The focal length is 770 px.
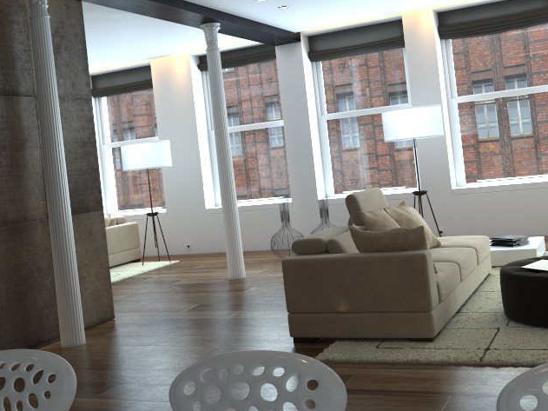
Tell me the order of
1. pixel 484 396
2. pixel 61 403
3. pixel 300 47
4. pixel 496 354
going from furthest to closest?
pixel 300 47
pixel 496 354
pixel 484 396
pixel 61 403

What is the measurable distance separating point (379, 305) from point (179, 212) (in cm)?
695

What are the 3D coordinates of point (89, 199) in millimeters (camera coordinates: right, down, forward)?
(-1633, -53, 6763)

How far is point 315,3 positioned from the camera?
8.60 meters

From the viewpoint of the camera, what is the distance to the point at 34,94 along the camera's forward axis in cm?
617

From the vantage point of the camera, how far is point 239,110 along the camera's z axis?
11.5m

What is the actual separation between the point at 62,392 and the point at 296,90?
913cm

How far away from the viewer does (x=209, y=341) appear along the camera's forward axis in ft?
18.8

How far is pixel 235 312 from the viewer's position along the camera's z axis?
6.75 m

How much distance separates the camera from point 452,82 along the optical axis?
1027 centimetres

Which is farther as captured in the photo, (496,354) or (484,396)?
(496,354)

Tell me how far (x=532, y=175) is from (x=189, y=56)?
511 cm

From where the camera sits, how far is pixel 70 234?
6.01 metres

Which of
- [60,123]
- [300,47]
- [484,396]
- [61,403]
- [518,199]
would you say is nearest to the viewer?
[61,403]

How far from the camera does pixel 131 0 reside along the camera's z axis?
6982 mm

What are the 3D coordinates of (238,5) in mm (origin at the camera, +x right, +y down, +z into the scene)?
(-386, -2173, 8257)

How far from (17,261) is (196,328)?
1502 mm

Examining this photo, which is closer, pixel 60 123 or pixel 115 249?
pixel 60 123

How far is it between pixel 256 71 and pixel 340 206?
242cm

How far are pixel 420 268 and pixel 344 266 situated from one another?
1.66 feet

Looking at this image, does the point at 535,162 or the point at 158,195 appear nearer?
the point at 535,162

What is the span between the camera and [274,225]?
1109 cm

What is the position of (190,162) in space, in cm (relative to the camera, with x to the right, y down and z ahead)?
(-126, -64, 1154)
